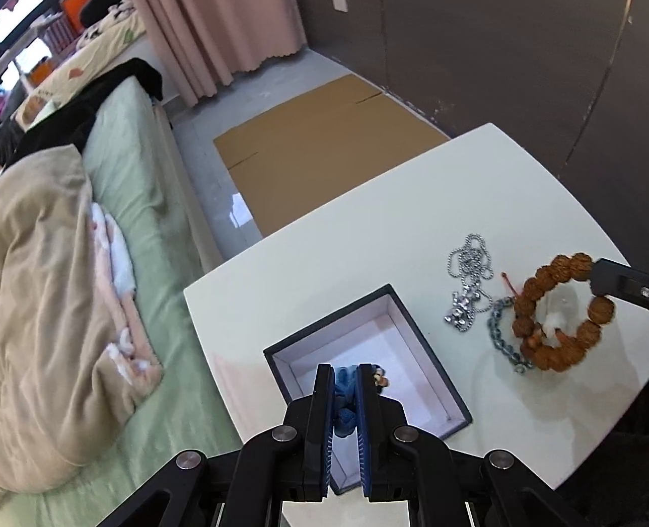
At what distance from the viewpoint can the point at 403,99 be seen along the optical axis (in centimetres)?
107.3

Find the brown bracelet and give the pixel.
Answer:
(548, 351)

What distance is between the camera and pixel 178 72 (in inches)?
44.42

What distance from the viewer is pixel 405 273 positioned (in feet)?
0.95

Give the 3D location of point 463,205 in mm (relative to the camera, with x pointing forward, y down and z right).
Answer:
(309, -66, 149)

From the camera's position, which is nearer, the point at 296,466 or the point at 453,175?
the point at 296,466

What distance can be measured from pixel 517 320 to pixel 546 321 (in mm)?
29

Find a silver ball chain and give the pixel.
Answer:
(470,265)

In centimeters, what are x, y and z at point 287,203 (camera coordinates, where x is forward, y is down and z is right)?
(95.5, -18.8, -11.7)

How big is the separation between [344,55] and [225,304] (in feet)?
4.55

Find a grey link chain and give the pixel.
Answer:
(503,336)

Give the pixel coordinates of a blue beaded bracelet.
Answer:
[344, 398]

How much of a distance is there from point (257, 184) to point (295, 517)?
0.98 meters

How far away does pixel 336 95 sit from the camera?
118.9 cm

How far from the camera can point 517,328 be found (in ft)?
0.73

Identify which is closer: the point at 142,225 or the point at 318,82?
the point at 142,225

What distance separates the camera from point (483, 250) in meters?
0.28

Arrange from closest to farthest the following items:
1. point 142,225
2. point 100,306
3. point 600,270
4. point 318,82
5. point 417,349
point 600,270
point 417,349
point 100,306
point 142,225
point 318,82

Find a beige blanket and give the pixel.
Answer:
[38,321]

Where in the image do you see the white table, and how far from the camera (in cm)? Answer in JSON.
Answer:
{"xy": [515, 184], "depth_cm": 30.7}

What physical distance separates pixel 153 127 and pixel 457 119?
934 mm

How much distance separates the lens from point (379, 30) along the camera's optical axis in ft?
2.95

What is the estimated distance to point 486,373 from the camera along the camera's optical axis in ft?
0.76
